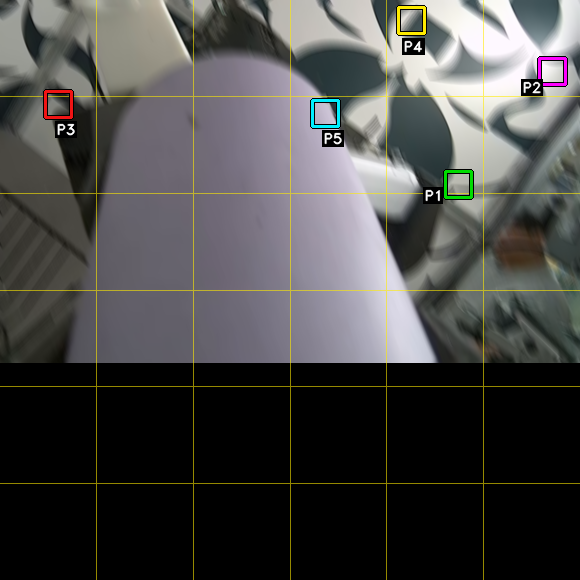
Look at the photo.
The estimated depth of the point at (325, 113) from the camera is 0.111 m.
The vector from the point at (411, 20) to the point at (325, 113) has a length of 0.797 m.
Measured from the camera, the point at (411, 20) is 0.800 m away.
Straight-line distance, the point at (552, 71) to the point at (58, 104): 1.119 m.
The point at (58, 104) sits 0.837 m from the camera.
